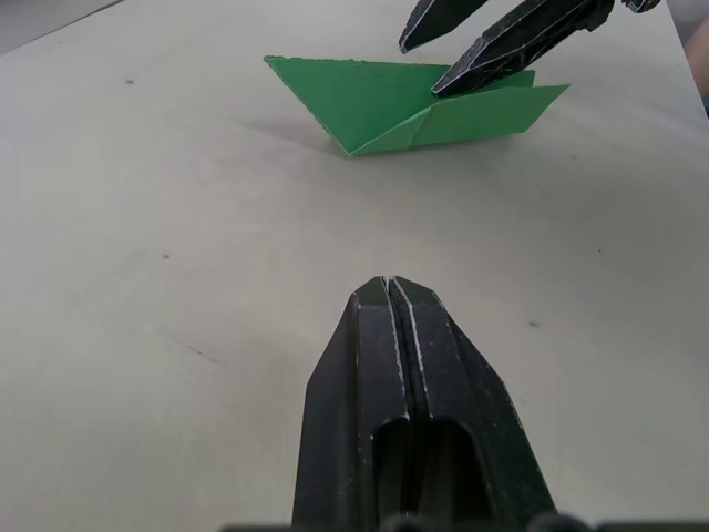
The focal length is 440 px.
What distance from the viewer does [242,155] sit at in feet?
0.636

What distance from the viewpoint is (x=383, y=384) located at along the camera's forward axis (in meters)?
0.061

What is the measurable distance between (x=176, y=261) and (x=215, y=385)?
2.03 inches

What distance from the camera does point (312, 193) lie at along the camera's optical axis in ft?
0.612

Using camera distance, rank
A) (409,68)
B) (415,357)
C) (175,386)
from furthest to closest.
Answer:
1. (409,68)
2. (175,386)
3. (415,357)

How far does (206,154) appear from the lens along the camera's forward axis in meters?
0.191

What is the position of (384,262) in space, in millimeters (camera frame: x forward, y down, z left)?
(168, -1, -12)

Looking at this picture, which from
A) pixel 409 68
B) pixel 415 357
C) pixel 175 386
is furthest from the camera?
pixel 409 68

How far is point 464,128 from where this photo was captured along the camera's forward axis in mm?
208

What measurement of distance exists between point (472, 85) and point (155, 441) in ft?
0.586

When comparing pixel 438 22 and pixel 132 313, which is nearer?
pixel 132 313

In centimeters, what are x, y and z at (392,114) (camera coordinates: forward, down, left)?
(19.4, -6.7, -1.7)

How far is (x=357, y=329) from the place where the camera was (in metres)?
0.070

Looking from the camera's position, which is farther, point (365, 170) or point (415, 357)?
point (365, 170)

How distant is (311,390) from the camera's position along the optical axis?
7.0 cm

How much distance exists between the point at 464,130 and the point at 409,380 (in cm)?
17.4

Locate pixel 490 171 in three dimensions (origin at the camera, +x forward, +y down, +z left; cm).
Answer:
(21.9, -4.7, -6.8)

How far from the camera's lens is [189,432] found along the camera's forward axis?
4.64 inches

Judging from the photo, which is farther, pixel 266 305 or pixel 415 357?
pixel 266 305

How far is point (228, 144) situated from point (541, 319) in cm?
15.2

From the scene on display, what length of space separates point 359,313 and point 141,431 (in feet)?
0.270

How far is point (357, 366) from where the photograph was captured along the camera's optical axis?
0.064 meters
